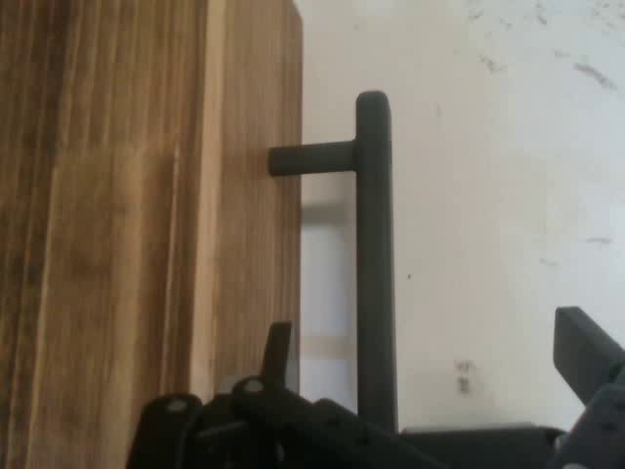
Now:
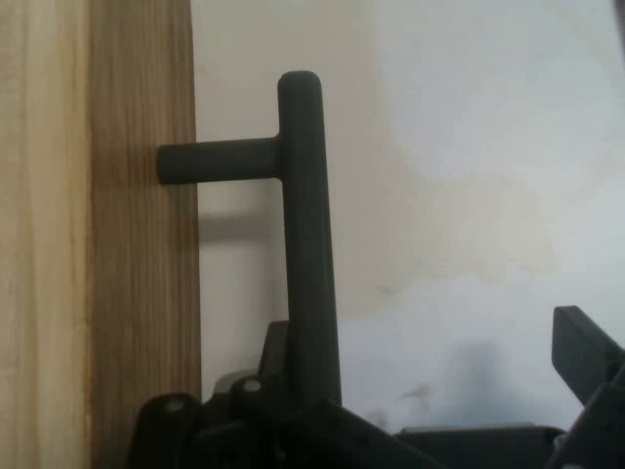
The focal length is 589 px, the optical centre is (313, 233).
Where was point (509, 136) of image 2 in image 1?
out of view
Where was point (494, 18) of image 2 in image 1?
out of view
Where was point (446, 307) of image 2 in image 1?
out of view
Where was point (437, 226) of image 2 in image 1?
out of view
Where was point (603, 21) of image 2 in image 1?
out of view
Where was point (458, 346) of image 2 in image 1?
out of view
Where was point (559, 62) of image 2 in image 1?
out of view
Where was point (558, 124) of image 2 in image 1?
out of view
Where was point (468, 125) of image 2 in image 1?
out of view
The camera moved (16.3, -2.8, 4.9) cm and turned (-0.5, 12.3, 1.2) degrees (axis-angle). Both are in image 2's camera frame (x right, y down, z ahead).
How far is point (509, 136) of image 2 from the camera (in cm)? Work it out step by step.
In image 1: out of view, so can't triangulate
Estimated depth ~ 26.0 cm
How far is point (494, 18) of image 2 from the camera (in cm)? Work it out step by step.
In image 1: out of view, so can't triangulate
Estimated depth ~ 27.1 cm
